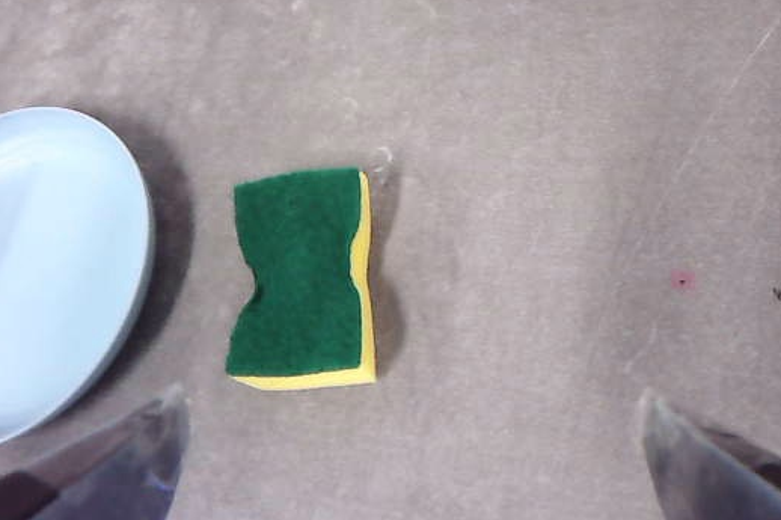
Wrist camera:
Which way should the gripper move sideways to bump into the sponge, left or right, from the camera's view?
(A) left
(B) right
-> A
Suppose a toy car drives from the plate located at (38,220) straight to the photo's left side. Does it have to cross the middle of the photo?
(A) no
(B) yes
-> A
